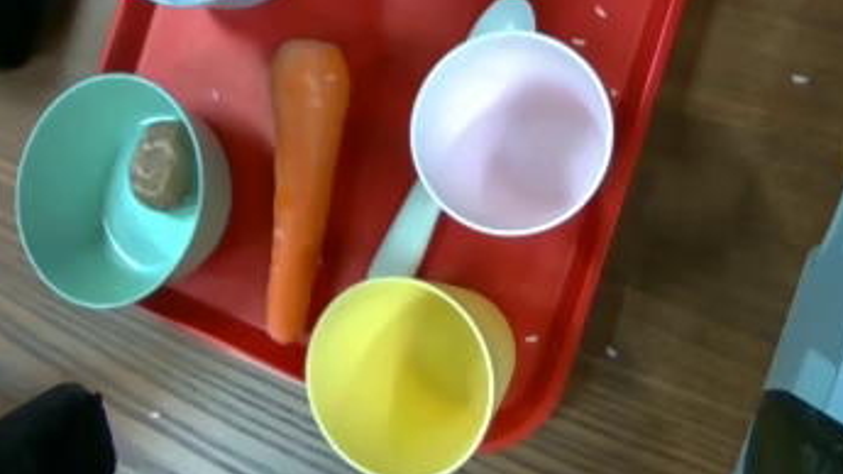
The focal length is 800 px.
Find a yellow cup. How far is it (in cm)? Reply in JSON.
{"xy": [414, 340], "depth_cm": 36.4}
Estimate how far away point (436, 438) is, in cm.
32.1
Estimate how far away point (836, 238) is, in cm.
29.9
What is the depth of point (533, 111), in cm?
35.2
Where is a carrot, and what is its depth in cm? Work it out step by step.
Pixel: (311, 84)
Opposite edges: (305, 326), (311, 43)
Size in pixels = √((311 - 305)² + (326 - 43)²) = 283 px
Actual size ≈ 14.1 cm
Depth = focal length · actual size / size in pixels = 800 · 14.1 / 283 = 39.9 cm
